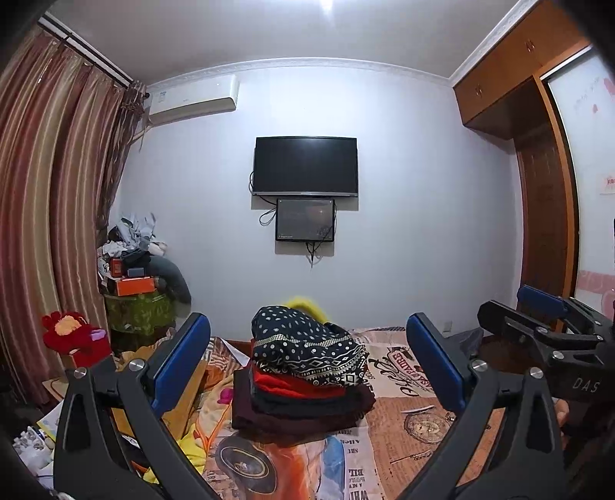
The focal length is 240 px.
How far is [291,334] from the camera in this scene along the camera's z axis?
0.460 m

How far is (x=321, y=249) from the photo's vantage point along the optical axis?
62.58 inches

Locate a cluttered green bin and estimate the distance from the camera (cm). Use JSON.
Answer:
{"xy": [138, 308], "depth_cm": 118.1}

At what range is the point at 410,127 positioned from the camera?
1.516 m

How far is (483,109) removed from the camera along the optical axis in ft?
3.726

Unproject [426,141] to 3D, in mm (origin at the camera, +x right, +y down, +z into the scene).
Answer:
(952, -856, 1520)

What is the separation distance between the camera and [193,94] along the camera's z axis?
1395 millimetres

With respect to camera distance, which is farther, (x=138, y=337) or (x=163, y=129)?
(x=163, y=129)

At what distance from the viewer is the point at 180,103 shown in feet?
4.599

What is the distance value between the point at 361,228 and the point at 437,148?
0.932 metres

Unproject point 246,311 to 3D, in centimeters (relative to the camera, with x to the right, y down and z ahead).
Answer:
(-42.3, 43.9, 161.6)

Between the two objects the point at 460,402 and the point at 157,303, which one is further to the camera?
the point at 157,303

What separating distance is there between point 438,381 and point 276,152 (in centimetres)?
160.8

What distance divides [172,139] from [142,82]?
0.800m

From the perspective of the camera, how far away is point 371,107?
151.5 centimetres

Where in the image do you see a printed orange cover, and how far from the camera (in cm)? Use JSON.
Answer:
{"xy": [415, 423], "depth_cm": 39.1}

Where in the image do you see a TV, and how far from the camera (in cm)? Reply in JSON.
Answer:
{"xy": [306, 165], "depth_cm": 149.6}

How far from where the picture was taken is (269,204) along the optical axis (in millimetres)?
1578

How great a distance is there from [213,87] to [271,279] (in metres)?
1.546

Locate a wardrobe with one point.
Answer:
(546, 192)

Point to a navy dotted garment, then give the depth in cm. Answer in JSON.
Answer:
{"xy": [304, 342], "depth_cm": 44.6}

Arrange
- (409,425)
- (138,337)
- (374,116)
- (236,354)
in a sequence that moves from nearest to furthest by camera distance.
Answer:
(409,425) → (236,354) → (138,337) → (374,116)
